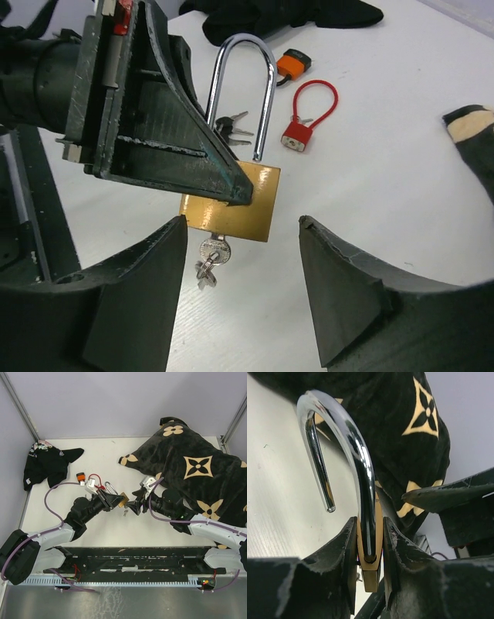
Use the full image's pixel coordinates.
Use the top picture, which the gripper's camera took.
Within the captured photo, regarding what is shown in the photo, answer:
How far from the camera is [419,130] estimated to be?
0.404m

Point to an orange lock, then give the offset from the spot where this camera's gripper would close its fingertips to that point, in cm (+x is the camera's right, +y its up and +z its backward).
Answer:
(292, 63), offset (7.3, 20.8, -31.5)

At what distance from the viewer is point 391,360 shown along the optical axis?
0.063 meters

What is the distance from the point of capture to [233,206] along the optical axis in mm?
176

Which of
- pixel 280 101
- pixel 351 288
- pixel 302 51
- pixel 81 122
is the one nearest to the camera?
pixel 351 288

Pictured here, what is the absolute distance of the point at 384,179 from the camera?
369mm

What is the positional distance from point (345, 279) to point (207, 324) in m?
0.255

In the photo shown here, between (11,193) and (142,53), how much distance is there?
35.8 cm

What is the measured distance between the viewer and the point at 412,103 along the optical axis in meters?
0.430

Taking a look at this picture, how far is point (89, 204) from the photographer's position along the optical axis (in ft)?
1.267

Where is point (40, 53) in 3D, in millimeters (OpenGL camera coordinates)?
(-120, 77, -173)

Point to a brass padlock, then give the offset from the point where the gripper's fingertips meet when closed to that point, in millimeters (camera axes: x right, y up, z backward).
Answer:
(256, 219), offset (7, -2, -26)

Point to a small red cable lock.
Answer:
(297, 131)

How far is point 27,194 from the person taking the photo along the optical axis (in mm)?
404

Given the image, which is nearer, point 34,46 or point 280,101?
point 34,46

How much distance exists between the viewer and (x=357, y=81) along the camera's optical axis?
463 millimetres

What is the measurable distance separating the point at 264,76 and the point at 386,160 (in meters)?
0.230

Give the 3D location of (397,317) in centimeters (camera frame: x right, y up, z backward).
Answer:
(2.8, -2.4, -5.5)

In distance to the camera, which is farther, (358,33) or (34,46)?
(358,33)

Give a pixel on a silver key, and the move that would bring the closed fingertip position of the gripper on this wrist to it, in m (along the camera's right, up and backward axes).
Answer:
[213,251], offset (-0.019, -0.025, -0.045)

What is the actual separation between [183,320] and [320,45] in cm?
47.1
